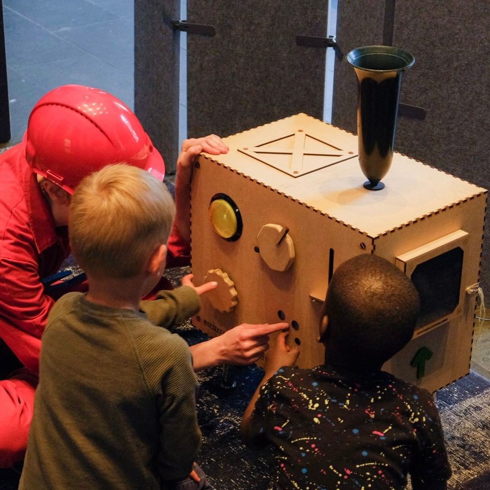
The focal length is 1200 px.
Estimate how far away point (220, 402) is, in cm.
263.6
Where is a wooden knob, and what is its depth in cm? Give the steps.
Pixel: (276, 247)
Edges: (268, 224), (285, 270)
Apparent size = √((285 - 268)² + (270 - 224)²) = 49 px
Physical size ≈ 9.4 cm
Distance from the camera = focal length · physical size / apparent size = 1200 · 9.4 / 49 = 230.2 cm
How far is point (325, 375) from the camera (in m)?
2.006
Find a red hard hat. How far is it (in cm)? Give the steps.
Pixel: (85, 135)
Edges: (26, 129), (159, 153)
Apparent size = √((159 - 26)² + (153 - 129)²) = 135 px
Physical size ≈ 26.6 cm
Distance from the camera = focal length · physical size / apparent size = 1200 · 26.6 / 135 = 236.4 cm
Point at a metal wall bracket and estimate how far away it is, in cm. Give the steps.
Pixel: (320, 43)
Edges: (296, 36), (341, 49)
Apparent size = √((341 - 296)² + (49 - 36)²) = 47 px
Physical size ≈ 13.5 cm
Distance from the camera = focal length · physical size / apparent size = 1200 · 13.5 / 47 = 344.7 cm
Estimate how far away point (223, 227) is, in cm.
240.0
